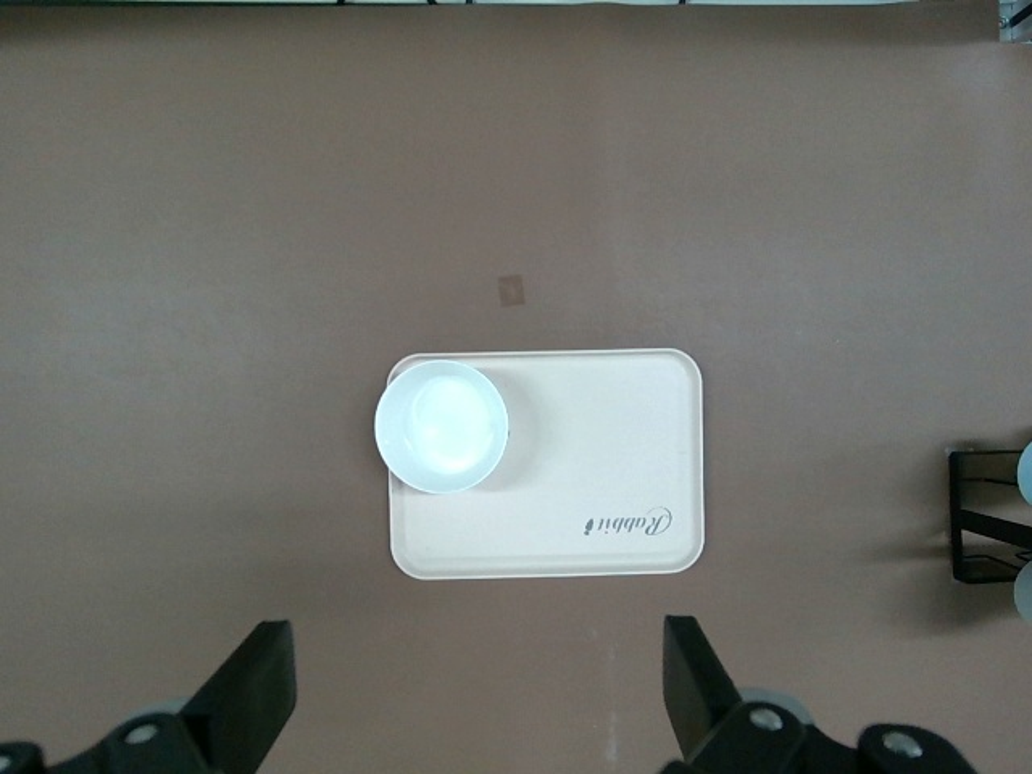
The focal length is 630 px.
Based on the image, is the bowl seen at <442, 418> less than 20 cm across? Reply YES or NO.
YES

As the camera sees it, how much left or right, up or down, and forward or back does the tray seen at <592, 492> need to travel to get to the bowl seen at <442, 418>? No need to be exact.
14 cm left; 7 cm up; 2 cm back

